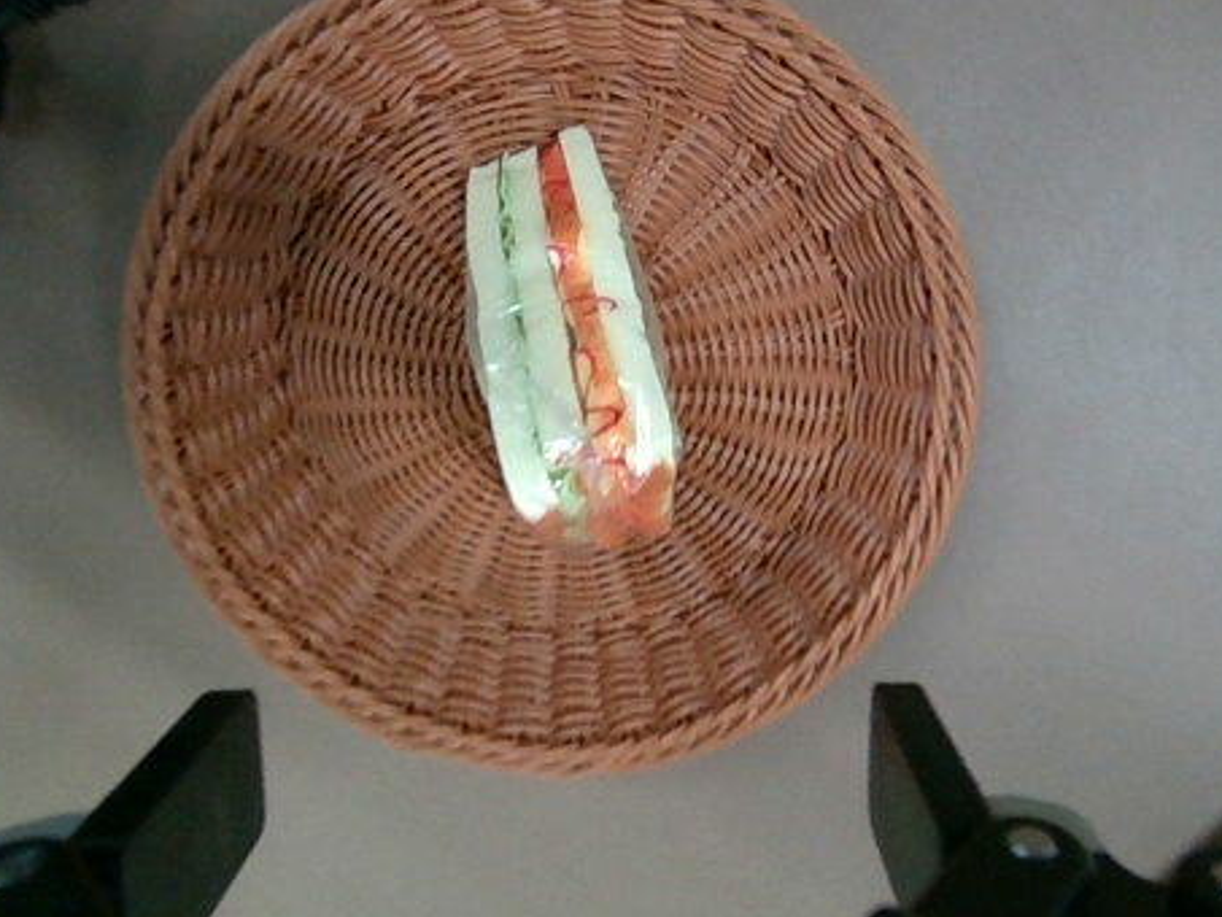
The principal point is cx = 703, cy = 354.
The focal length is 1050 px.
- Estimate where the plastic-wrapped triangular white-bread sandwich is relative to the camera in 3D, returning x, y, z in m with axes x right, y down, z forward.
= (-0.039, 0.002, 0.305)
